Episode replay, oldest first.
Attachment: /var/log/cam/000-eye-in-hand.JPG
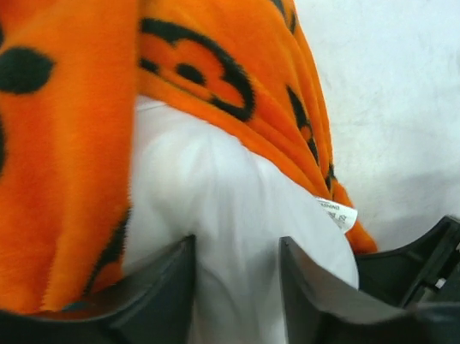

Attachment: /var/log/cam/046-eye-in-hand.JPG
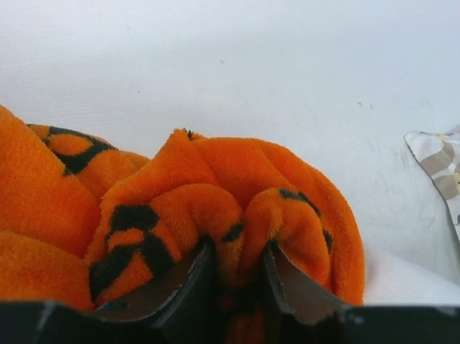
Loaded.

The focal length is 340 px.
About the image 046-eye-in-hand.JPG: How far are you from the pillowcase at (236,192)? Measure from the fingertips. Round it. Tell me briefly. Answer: About 2 cm.
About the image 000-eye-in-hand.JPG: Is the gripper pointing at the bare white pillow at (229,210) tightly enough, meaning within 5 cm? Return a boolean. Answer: True
